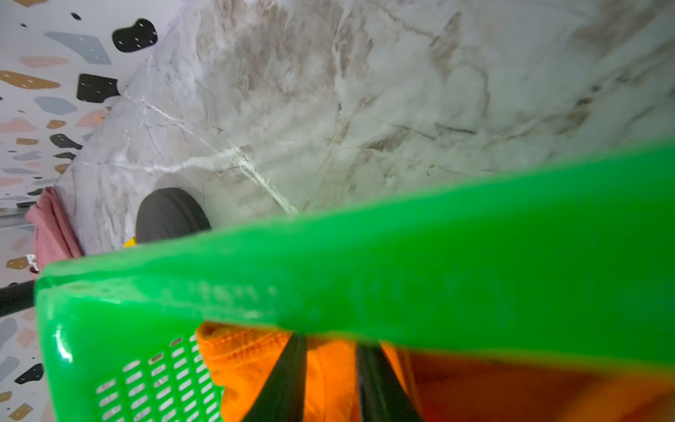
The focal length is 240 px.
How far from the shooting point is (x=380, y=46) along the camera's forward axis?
4.44 inches

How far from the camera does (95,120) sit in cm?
32.0

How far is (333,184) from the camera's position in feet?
0.444

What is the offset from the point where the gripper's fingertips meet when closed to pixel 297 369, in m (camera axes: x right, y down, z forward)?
(-0.012, -0.002, -0.018)

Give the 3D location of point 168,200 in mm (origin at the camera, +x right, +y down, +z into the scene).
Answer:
(-139, -7, 201)

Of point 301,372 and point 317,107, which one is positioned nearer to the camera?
point 301,372

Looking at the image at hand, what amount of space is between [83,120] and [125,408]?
34.9 cm

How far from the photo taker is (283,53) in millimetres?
140

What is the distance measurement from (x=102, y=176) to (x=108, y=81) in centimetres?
11.0

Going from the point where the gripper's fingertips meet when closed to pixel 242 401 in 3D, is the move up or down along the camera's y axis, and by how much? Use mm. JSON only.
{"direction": "down", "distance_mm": 38}

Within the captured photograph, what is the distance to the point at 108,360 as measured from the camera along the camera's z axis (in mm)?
137

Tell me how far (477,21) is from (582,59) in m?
0.038

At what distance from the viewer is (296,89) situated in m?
0.139

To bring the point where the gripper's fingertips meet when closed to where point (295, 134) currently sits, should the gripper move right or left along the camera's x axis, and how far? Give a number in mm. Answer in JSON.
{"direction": "left", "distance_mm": 23}

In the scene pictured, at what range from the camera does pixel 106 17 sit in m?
0.198

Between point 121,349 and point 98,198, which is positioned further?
point 98,198

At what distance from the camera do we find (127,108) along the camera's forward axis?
0.799ft

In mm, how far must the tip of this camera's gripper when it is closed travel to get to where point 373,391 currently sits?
30

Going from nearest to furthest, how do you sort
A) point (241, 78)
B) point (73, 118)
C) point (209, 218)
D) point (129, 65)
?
point (241, 78)
point (209, 218)
point (129, 65)
point (73, 118)

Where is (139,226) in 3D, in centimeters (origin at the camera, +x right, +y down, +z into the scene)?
(-18.7, 1.6, 22.8)

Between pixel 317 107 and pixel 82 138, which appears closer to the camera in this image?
pixel 317 107

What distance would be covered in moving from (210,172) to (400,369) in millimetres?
180

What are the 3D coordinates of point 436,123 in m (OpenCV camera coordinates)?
(0.046, -0.036, 0.105)

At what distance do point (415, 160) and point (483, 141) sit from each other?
0.091 feet

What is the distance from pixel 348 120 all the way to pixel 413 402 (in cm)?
12.3

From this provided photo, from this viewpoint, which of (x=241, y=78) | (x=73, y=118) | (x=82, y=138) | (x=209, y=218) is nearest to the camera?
(x=241, y=78)

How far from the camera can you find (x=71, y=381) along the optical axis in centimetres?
12.6
